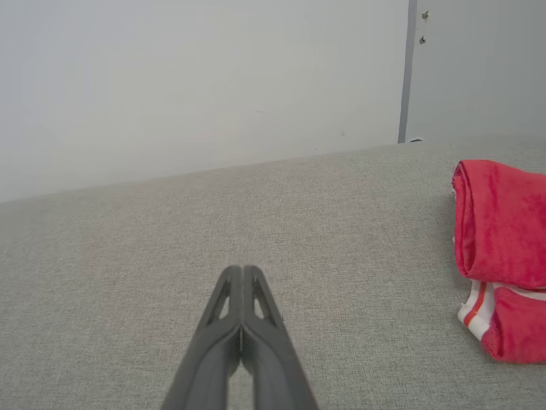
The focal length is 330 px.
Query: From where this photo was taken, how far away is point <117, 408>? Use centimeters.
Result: 19 centimeters.
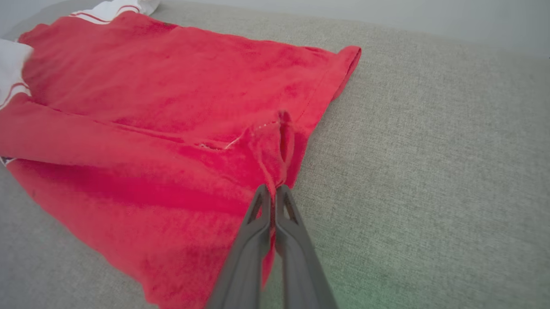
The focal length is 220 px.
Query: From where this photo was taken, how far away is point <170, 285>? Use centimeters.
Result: 12 centimeters.
